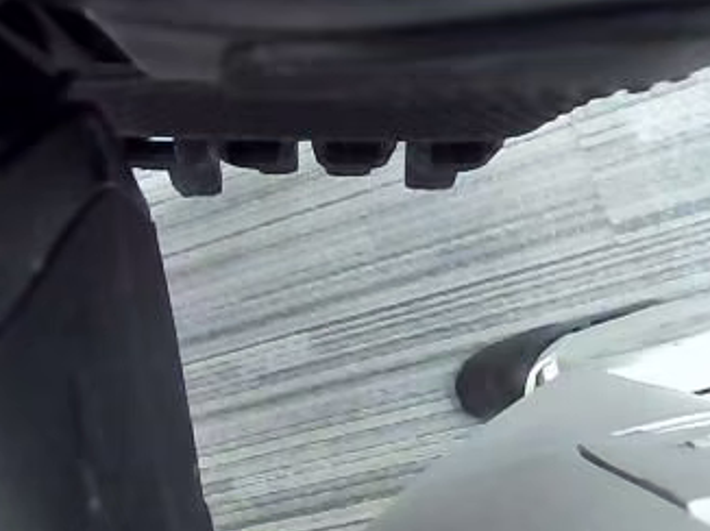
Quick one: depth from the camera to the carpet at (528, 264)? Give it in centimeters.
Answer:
60.5 centimeters.
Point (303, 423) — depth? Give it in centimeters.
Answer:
60.9 centimeters.
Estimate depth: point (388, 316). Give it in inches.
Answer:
24.3 inches.
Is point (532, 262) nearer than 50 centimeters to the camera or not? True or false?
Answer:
False.
